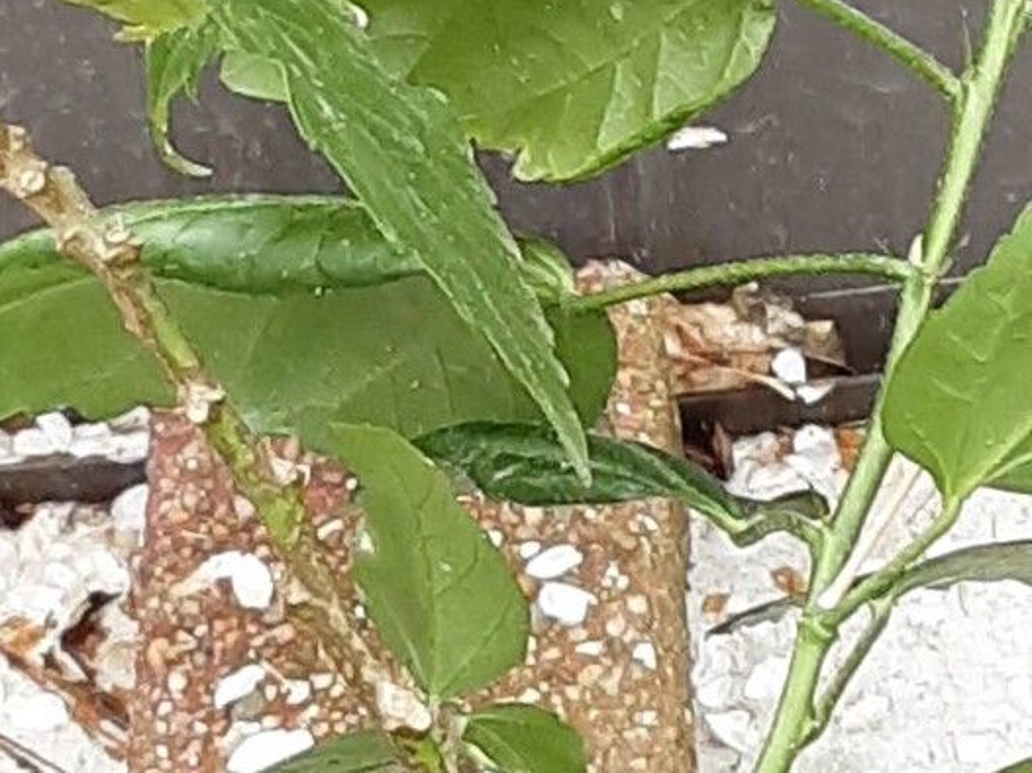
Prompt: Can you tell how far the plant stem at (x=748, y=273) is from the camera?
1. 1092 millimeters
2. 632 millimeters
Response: 2

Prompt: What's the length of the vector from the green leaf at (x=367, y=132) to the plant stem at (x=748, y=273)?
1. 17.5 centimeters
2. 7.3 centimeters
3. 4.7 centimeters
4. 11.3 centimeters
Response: 1

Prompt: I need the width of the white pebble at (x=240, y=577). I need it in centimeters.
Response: 1.1 centimeters

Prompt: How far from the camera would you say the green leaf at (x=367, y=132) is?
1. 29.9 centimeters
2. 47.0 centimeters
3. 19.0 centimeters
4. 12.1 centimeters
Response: 2

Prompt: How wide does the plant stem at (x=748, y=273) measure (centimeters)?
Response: 0.3 centimeters

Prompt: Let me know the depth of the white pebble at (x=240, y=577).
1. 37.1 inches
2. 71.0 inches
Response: 1

